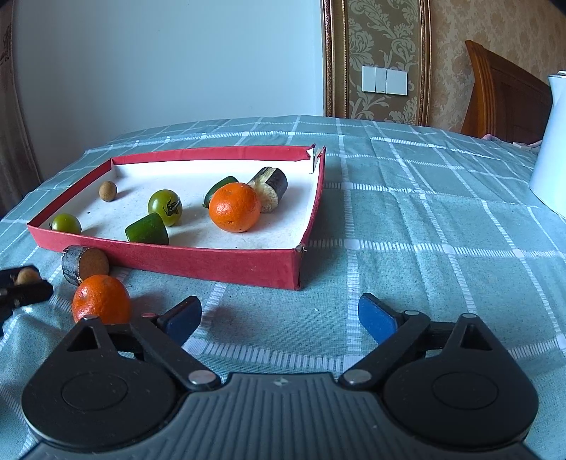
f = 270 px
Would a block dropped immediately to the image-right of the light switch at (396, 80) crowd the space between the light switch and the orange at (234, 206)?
no

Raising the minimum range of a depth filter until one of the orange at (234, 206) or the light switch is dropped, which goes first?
the orange

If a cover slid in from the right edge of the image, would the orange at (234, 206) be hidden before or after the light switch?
after

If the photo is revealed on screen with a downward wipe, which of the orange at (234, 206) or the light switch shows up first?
the light switch

